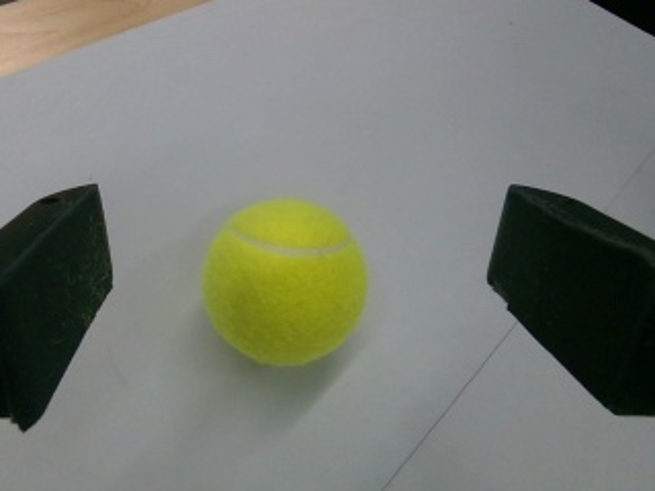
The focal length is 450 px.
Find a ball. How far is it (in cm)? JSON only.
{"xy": [285, 281], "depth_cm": 15.1}
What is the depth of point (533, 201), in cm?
8.6
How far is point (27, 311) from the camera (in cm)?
6.9
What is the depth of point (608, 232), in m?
0.07
